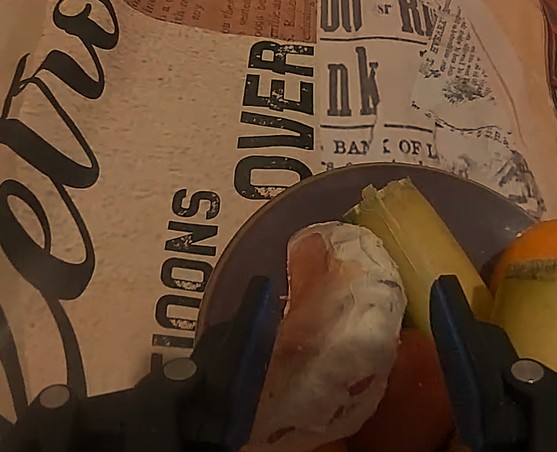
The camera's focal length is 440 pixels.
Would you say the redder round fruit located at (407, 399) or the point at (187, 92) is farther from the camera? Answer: The point at (187, 92)
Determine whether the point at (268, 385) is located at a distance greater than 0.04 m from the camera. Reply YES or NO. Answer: YES
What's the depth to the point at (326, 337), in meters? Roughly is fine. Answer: 0.11 m
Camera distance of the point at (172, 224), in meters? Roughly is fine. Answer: 0.20 m
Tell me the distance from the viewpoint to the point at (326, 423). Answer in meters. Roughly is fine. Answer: 0.10 m
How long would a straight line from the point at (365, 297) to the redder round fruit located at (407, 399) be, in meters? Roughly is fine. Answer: 0.04 m
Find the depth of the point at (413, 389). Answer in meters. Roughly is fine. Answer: 0.12 m
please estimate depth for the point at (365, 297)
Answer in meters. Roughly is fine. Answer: 0.12 m
